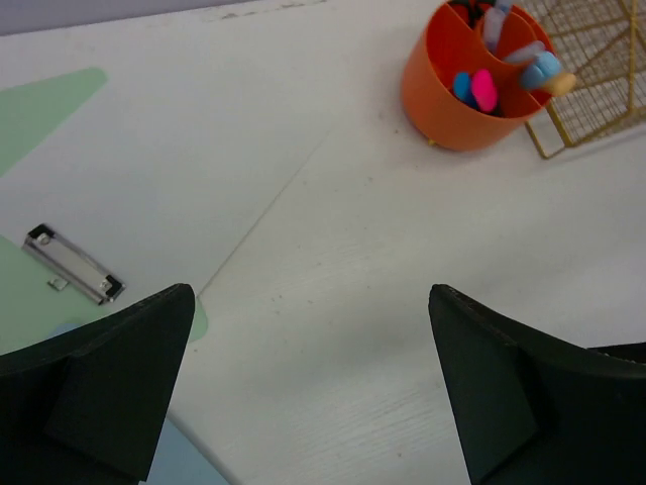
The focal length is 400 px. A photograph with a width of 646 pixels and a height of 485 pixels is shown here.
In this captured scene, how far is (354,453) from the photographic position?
1.236ft

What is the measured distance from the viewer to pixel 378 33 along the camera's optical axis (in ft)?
1.61

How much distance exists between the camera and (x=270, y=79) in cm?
45.1

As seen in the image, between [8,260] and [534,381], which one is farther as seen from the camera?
[8,260]

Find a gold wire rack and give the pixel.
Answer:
(596, 62)

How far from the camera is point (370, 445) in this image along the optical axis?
1.250ft

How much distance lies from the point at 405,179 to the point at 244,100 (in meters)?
0.20

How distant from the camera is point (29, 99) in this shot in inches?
15.66

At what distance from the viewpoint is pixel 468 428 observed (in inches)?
4.37

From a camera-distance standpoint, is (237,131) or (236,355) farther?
(237,131)

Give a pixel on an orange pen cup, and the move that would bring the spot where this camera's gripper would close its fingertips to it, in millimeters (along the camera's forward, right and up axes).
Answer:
(464, 85), offset (216, 136, 167)

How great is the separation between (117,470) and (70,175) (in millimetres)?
378

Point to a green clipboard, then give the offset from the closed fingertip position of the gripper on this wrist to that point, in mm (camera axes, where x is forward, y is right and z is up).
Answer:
(39, 293), offset (210, -258, -26)

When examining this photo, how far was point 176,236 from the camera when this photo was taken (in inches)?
15.45

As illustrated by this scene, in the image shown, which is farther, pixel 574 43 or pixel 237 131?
pixel 574 43

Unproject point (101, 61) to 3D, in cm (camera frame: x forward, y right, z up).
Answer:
(42.1, -24.2, 20.1)

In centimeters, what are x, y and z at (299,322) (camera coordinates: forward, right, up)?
(39.6, -2.7, -7.5)

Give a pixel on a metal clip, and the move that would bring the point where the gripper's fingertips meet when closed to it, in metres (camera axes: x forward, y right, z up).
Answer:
(73,266), offset (0.219, -0.232, -0.001)

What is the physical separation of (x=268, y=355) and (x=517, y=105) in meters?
0.36

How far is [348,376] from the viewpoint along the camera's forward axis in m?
0.39

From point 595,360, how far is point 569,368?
0.039ft
